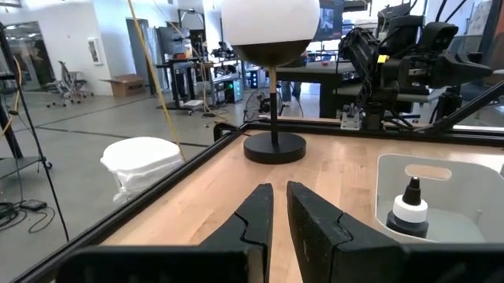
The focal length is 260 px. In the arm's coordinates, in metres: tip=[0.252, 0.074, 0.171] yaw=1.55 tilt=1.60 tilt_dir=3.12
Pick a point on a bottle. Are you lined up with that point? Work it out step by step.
Bottle: pixel (406, 216)
Spot straight below the gripper: below the image
Error right in the image ≈ 0.147 m
Error up in the image ≈ 0.132 m
Image right, in the arm's axes = (cos(yaw), sin(yaw)) = (cos(1.55), sin(1.55)) = (0.021, 1.000)
Image up, in the arm's axes = (-sin(yaw), cos(yaw)) = (-1.000, 0.021)
Move = error right × image right + error up × image up = 0.147 × (0.021, 1.000) + 0.132 × (-1.000, 0.021) = (-0.129, 0.150) m
New position = tip + move = (0.252, 0.074) + (-0.129, 0.150) = (0.123, 0.224) m
Distance to move = √((-0.129)² + 0.150²) = 0.198 m
Lined up (within 0.02 m)? 0.198 ≥ 0.02, so no
